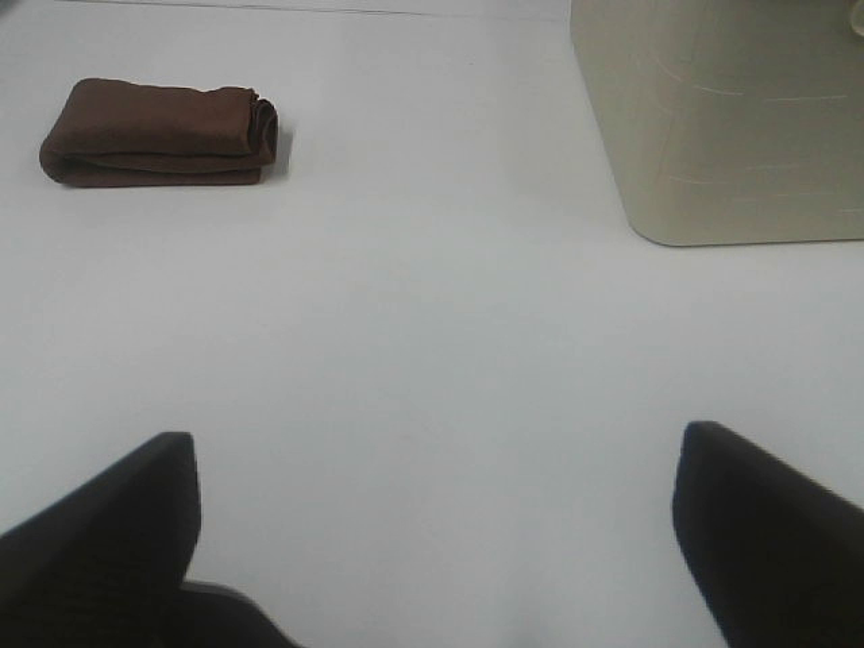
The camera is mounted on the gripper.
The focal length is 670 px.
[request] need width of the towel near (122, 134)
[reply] 0.076 metres.
